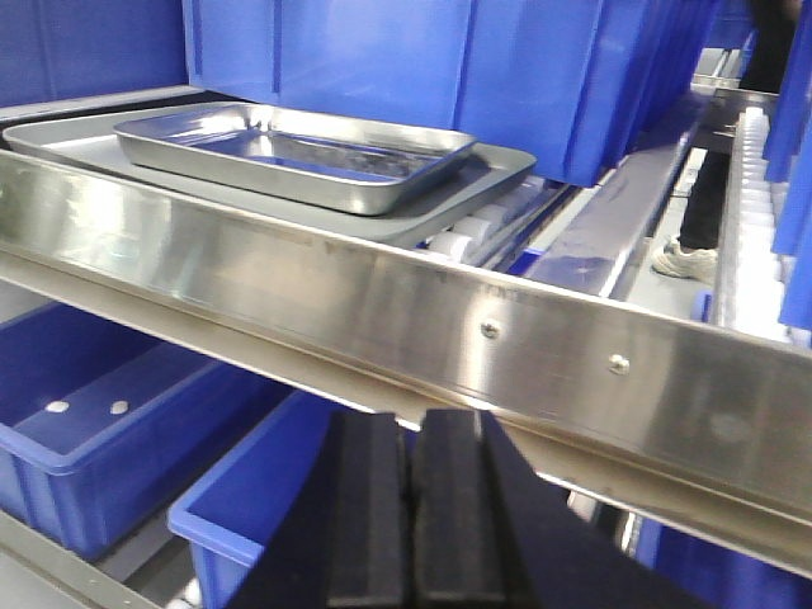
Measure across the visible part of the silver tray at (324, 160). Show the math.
Actual size ≈ 24.6 cm
Endpoints: (116, 132), (443, 177)
Size in the image = √((443 − 116)² + (177 − 132)²) = 330 px
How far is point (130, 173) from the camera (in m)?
0.441
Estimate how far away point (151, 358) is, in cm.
119.1
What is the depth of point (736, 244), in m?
0.432
